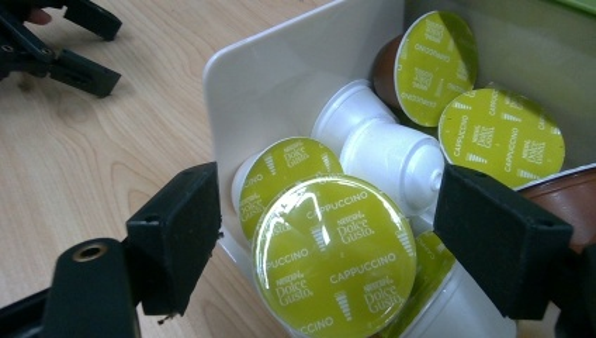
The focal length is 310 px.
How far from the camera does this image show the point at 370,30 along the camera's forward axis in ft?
0.48

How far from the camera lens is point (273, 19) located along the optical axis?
1.142 ft

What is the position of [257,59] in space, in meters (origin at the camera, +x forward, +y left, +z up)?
(0.112, 0.015, 0.040)

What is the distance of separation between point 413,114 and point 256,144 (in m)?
0.08

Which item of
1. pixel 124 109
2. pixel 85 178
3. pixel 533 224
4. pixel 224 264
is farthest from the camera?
pixel 124 109

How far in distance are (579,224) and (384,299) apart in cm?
6.7

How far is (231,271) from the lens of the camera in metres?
0.17

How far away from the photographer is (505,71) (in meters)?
0.15

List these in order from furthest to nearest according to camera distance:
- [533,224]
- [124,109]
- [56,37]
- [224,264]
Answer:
1. [56,37]
2. [124,109]
3. [224,264]
4. [533,224]

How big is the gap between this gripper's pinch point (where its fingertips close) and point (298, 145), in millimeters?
23

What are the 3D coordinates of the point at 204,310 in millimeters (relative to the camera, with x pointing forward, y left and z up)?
(155, 47, -72)

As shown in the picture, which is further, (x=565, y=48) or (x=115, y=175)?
(x=115, y=175)

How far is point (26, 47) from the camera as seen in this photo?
20.0cm

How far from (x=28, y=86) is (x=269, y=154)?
25.7 centimetres

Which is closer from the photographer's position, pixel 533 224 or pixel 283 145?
pixel 533 224

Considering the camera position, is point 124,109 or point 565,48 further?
point 124,109

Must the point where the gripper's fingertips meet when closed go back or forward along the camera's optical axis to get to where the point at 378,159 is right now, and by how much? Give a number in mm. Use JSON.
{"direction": "forward", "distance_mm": 20}

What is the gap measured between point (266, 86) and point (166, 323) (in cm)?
12.5

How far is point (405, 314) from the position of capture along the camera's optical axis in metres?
0.10

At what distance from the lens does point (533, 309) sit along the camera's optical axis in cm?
6.5

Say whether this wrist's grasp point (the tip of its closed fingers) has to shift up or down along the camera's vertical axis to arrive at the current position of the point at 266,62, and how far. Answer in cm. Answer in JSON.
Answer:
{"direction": "up", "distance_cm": 4.7}

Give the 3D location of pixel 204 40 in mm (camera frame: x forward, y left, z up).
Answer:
(311, 95, 131)

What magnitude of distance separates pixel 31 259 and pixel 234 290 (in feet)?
0.37

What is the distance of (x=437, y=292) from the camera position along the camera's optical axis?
0.325 ft

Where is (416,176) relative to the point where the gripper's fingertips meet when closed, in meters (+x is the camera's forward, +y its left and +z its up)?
(0.016, -0.041, 0.003)

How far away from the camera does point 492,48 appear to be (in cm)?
14.8

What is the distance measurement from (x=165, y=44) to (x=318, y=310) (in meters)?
0.30
